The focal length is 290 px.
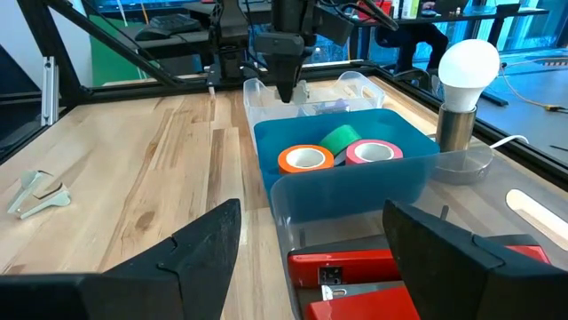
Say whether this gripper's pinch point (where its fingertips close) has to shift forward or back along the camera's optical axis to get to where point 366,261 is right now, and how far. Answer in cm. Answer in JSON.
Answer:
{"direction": "forward", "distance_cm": 9.4}

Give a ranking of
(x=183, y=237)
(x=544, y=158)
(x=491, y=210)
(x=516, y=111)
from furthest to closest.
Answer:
(x=516, y=111) → (x=544, y=158) → (x=491, y=210) → (x=183, y=237)

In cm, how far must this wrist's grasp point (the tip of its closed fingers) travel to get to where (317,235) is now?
18.3

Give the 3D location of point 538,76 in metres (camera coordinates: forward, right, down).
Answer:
(3.449, 3.022, -1.014)

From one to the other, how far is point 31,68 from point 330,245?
143.10 inches

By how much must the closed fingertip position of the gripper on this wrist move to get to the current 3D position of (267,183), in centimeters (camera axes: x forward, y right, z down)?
(17.5, -3.2, 0.5)

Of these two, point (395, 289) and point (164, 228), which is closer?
point (395, 289)

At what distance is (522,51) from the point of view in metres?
4.02

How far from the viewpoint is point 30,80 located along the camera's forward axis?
2.75 meters

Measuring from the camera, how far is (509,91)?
3.06 m

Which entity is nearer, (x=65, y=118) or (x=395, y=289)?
(x=395, y=289)

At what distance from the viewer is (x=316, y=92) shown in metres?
0.66

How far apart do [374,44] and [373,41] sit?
0.10 metres

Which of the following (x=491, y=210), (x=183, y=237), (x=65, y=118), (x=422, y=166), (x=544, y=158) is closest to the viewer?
(x=183, y=237)

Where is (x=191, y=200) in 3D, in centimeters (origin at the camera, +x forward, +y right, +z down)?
(34.2, -11.8, 4.9)

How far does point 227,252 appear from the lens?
88 millimetres

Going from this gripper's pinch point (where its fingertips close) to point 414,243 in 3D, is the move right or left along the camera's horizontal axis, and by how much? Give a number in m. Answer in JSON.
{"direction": "right", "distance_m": 0.026}

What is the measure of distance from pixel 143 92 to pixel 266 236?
55.7 cm

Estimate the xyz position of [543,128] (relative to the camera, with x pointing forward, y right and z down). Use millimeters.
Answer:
(2311, 2069, -252)

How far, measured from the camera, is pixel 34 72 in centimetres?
272.7

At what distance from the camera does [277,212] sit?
22.9 centimetres

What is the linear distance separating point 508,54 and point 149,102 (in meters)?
4.87

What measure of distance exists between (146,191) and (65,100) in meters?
0.47

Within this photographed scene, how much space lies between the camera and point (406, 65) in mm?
3093

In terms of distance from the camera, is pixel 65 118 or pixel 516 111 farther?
pixel 516 111

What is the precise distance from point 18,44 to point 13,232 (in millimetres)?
3351

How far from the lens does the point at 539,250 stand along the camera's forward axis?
0.20 m
